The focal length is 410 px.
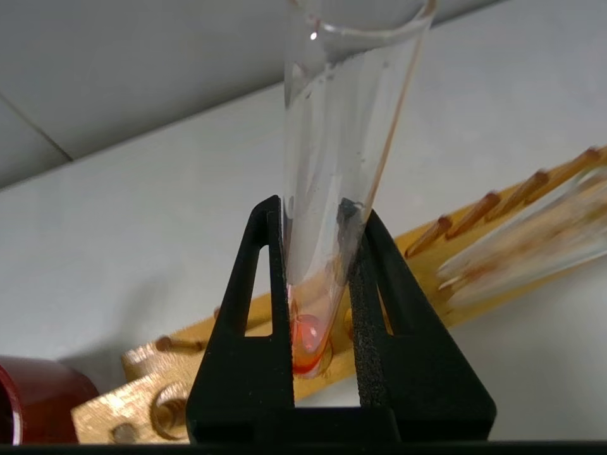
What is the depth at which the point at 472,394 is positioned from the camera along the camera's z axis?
70 millimetres

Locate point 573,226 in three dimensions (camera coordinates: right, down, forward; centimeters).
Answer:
(12.4, 0.0, 19.4)

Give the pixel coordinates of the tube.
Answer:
(334,126)

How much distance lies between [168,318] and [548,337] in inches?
9.48

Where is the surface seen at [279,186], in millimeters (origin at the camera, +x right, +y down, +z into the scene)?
(-18, -30, 293)

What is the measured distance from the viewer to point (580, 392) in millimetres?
251

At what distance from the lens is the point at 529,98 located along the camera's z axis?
0.315 meters

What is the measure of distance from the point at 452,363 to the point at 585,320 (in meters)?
0.243

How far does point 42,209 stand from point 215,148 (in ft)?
0.447

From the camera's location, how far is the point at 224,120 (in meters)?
0.313

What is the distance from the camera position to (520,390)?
25.1 centimetres

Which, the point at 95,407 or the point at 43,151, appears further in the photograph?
the point at 43,151

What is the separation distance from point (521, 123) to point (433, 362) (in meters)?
0.288

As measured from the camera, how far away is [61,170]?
0.987 feet

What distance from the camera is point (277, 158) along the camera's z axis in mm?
301

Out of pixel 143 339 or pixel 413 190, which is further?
pixel 413 190

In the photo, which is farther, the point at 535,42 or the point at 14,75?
the point at 535,42

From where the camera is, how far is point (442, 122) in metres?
0.309
